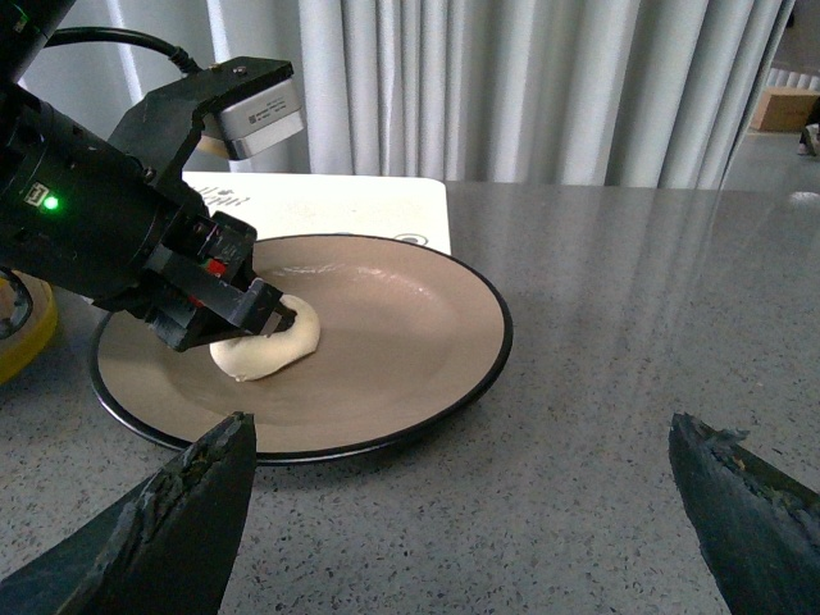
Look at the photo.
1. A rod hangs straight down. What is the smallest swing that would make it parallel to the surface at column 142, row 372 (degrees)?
~60°
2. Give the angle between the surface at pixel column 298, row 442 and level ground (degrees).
~22°
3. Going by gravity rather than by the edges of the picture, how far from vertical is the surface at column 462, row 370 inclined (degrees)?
~62°
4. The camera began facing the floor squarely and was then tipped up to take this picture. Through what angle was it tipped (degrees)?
~60°
